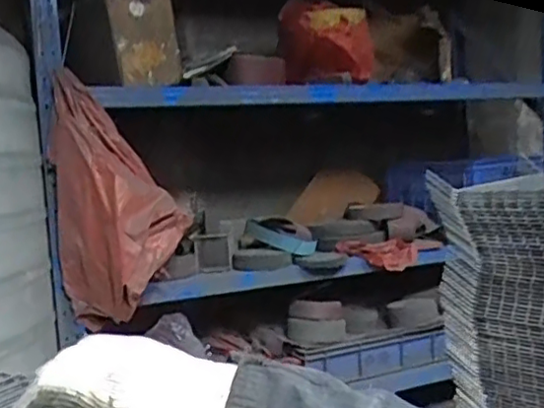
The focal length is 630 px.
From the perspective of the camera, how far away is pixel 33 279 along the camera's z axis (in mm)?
1645

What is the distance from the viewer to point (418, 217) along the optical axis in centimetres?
231.2

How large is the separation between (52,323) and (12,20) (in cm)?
91.6

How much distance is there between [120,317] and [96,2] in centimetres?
87.4

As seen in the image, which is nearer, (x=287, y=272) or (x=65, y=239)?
(x=65, y=239)

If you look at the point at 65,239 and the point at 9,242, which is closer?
the point at 9,242

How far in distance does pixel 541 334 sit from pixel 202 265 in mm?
1325

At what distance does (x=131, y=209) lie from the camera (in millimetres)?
1649

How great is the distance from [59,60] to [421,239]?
1.413 meters

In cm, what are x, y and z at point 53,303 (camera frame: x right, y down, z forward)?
(-60.1, 27.3, 174.3)

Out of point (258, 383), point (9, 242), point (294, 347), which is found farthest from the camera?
point (294, 347)

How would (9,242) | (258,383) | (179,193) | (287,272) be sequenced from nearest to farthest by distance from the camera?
(258,383)
(9,242)
(287,272)
(179,193)

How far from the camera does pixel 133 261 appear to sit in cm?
165.6

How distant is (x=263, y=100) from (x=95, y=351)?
1.539m

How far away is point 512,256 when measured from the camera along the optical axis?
832mm

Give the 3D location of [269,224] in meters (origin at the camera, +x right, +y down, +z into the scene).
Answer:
(-0.008, 0.069, 2.145)

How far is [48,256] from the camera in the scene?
67.39 inches

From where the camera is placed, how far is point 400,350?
2286mm

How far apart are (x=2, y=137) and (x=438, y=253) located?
1550 millimetres

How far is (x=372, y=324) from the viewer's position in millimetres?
2366

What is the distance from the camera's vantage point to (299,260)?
2.011 m

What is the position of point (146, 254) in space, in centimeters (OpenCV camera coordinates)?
(-33.3, 13.4, 167.5)
